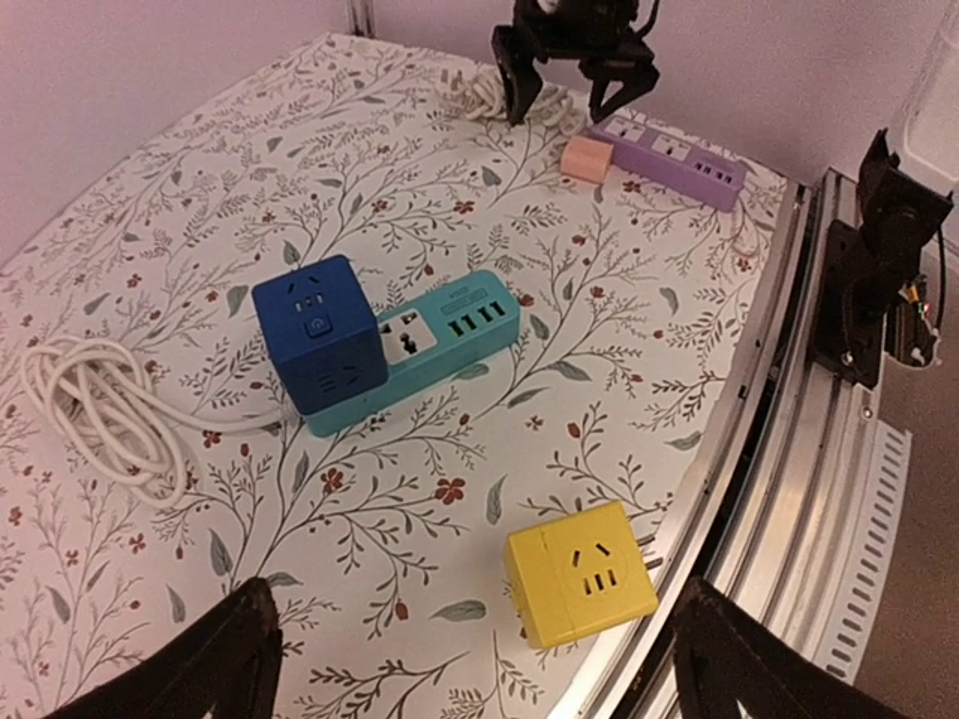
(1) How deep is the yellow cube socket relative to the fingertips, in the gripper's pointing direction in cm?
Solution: 9.2 cm
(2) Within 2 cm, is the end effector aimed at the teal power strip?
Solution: no
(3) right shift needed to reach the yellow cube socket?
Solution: yes
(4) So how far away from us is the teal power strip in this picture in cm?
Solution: 32.6 cm
